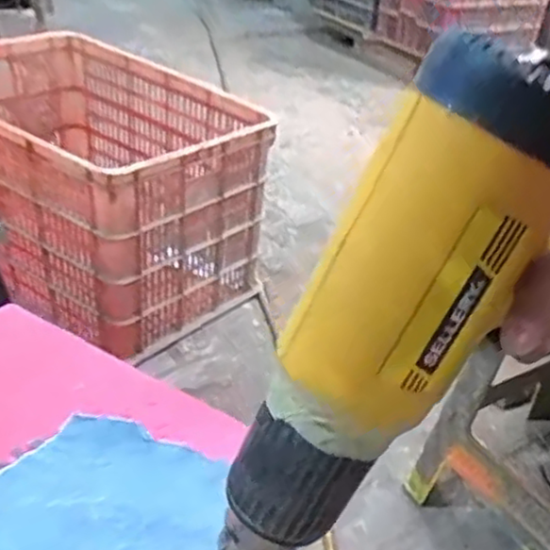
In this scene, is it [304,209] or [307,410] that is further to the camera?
[304,209]

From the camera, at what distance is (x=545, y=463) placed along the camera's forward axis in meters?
1.117

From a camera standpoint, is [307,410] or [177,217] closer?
[307,410]

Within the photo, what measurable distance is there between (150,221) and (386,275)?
0.977 metres

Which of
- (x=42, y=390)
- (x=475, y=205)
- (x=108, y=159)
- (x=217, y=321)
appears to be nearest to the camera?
(x=475, y=205)

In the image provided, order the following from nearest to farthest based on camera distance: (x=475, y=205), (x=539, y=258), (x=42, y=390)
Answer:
(x=475, y=205)
(x=539, y=258)
(x=42, y=390)

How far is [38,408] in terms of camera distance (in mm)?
481

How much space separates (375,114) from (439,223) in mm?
2437

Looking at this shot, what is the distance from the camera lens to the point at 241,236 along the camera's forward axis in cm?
141.9

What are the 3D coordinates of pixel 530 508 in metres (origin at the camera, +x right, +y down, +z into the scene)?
(0.335, 0.304, 0.841)

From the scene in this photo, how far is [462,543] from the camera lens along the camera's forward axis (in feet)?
3.194

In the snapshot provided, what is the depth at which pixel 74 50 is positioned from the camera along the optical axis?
1.651 meters

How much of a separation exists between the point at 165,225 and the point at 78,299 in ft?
0.733

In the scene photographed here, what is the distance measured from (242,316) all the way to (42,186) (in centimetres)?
47.2

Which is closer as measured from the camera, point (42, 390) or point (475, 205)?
point (475, 205)

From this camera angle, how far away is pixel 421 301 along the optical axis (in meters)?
0.240

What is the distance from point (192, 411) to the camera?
47.9cm

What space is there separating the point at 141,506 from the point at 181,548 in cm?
4.1

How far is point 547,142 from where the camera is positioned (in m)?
0.231

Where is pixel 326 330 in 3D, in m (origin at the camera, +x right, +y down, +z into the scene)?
(0.020, 0.021, 0.258)

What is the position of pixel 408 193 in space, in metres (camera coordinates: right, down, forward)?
(0.047, -0.028, 0.243)

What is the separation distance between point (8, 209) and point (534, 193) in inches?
49.54

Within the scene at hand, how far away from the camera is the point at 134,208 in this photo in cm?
114.2
